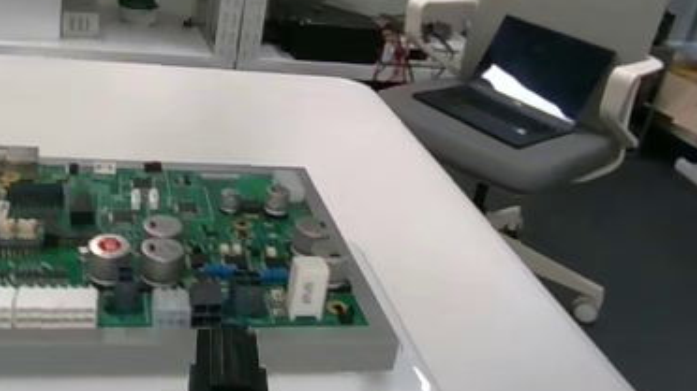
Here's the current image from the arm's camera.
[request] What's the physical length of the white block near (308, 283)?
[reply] about 2.5 centimeters
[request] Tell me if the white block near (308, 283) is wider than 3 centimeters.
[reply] no
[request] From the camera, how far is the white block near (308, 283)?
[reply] about 30.4 centimeters
